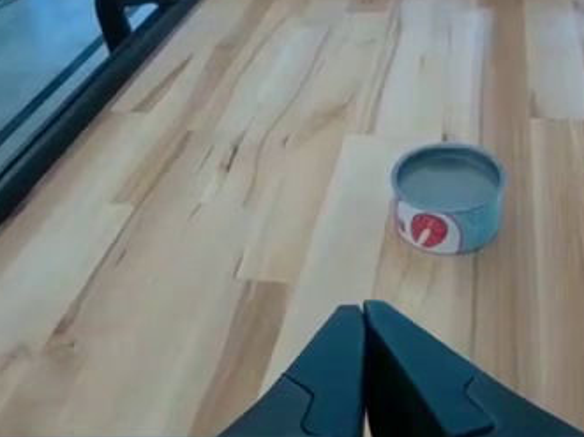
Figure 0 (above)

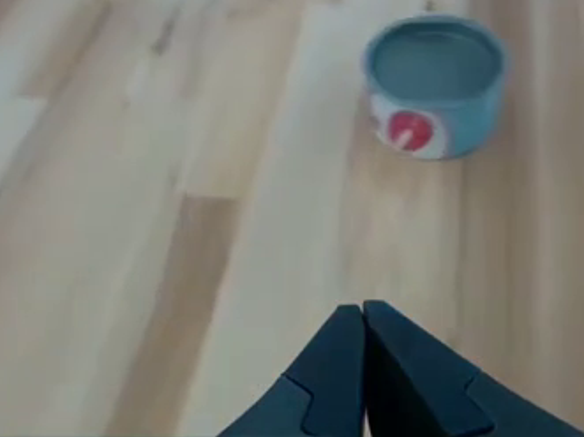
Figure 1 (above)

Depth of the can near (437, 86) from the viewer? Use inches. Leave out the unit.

10.3

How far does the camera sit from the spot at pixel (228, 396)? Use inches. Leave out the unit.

8.6

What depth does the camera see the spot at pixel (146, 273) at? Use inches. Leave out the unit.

10.1

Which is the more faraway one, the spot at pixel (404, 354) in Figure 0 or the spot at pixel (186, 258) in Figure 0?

spot at pixel (186, 258) in Figure 0

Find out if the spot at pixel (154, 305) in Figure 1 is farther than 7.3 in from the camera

yep

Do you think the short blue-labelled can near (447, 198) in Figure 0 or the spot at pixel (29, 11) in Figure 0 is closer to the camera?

short blue-labelled can near (447, 198) in Figure 0

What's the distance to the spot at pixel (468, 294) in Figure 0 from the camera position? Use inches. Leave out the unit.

12.1

